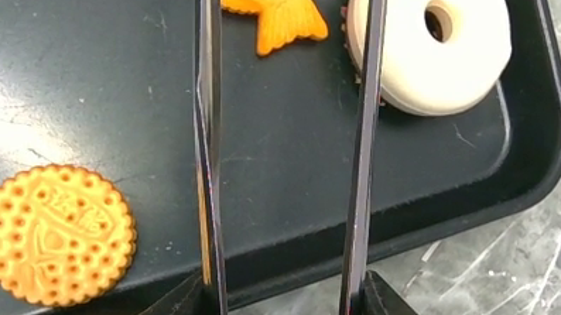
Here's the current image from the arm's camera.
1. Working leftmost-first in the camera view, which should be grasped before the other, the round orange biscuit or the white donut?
the round orange biscuit
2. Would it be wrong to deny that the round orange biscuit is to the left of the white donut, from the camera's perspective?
yes
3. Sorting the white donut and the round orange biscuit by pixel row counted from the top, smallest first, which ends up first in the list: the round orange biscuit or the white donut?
the white donut
